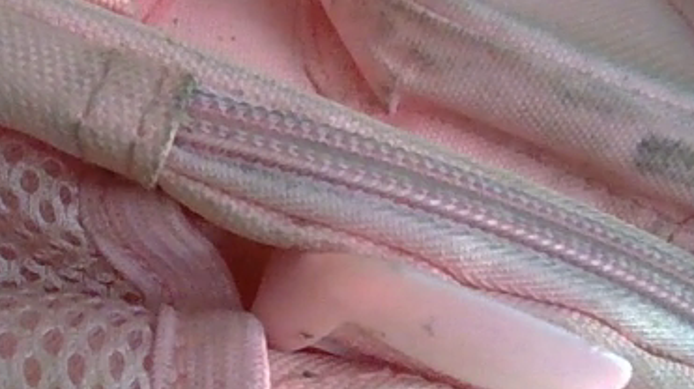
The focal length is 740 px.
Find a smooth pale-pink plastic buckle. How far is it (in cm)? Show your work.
Location: (442, 326)
Edges: (262, 284), (623, 386)
Apparent size = sqrt((623 - 262)^2 + (386 - 284)^2) = 375 px
Actual size: about 3.6 cm
Depth = focal length * actual size / apparent size = 740 * 3.6 / 375 = 7.1 cm
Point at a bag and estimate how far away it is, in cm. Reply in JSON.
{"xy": [122, 120], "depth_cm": 6.6}
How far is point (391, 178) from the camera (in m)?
0.069
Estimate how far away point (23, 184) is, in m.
0.071
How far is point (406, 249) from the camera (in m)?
0.070
